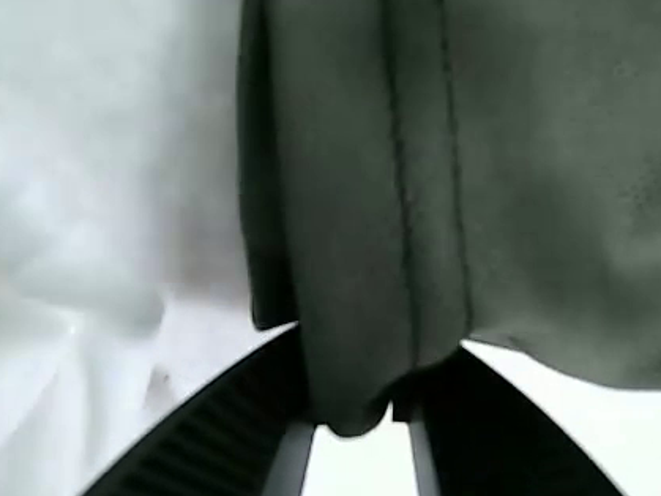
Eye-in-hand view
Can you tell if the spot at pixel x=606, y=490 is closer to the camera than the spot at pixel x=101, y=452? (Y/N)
Y

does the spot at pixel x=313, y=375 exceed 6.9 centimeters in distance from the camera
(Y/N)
Y

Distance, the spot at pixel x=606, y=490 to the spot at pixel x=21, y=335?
10.2 centimeters

